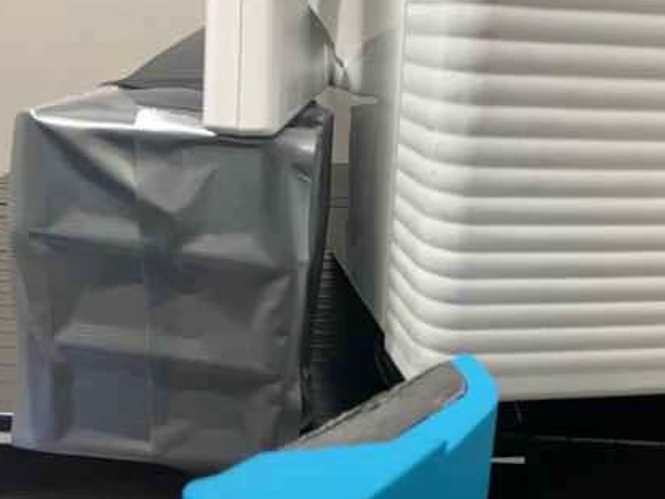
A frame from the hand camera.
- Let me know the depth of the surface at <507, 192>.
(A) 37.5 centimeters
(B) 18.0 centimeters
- B
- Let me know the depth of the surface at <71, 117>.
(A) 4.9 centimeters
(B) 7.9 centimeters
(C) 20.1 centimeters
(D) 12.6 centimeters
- C
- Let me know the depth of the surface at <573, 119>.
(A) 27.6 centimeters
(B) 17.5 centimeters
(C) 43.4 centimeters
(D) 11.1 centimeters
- B
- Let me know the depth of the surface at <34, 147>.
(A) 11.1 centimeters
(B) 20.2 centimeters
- B
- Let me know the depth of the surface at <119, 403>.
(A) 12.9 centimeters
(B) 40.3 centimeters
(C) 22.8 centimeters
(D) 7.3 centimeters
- C
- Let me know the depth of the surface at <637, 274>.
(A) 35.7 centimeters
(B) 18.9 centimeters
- B
